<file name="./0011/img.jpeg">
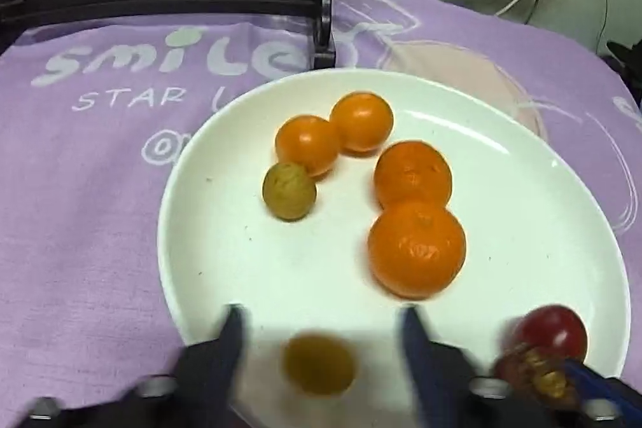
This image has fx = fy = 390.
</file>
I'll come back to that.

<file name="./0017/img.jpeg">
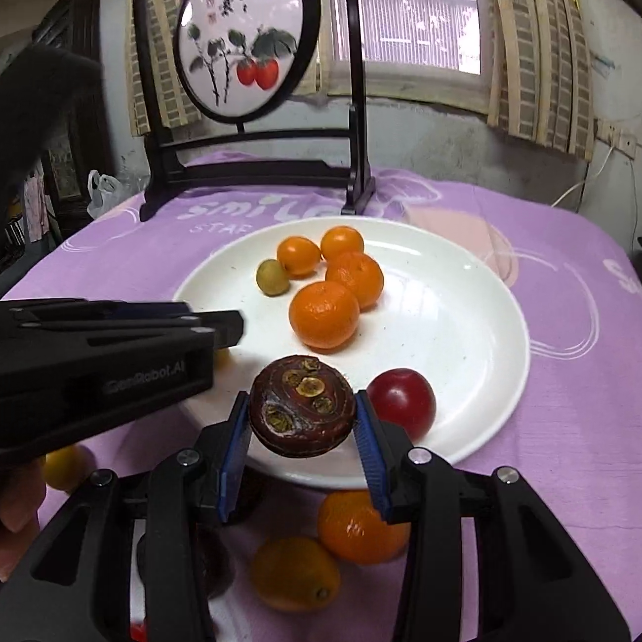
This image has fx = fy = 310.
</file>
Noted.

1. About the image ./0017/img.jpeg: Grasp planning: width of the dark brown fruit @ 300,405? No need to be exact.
Around 40 millimeters.
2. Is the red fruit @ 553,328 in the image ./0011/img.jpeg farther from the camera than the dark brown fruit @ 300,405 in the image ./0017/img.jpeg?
Yes.
